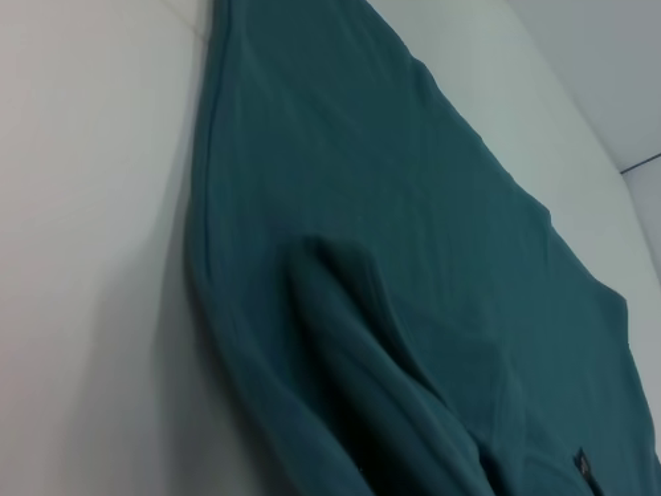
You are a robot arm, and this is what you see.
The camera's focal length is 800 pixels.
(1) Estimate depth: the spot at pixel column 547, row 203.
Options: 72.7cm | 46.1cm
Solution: 72.7cm
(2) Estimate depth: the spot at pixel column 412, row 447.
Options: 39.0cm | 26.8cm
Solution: 26.8cm
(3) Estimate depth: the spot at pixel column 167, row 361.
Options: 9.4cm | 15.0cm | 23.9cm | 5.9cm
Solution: 23.9cm
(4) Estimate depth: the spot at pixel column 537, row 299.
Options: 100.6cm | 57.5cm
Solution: 57.5cm
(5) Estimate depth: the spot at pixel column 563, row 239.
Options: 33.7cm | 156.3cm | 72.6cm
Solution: 72.6cm
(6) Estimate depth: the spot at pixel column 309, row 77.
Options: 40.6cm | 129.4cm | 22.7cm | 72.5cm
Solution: 40.6cm
